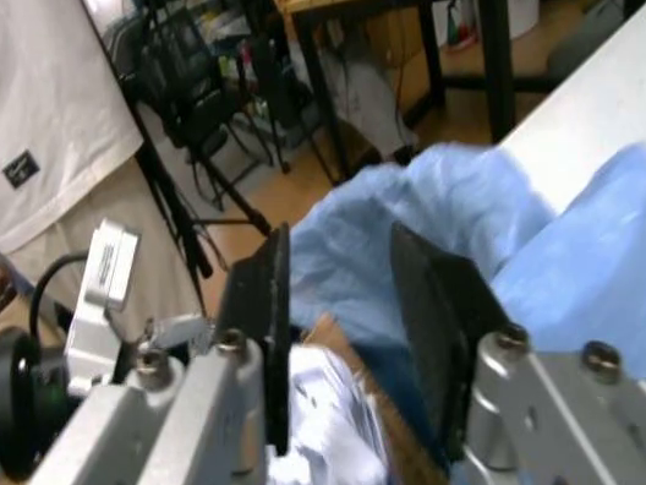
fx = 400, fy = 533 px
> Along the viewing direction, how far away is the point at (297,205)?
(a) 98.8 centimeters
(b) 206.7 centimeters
(b)
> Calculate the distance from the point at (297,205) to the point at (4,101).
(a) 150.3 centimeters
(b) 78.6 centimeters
(a)
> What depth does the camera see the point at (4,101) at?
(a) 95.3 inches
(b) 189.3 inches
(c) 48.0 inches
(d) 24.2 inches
(d)
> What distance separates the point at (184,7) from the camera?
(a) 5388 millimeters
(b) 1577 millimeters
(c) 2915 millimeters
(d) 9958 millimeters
(c)
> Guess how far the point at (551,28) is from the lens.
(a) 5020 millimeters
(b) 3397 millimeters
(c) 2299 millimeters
(c)
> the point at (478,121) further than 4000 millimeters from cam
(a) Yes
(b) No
(b)
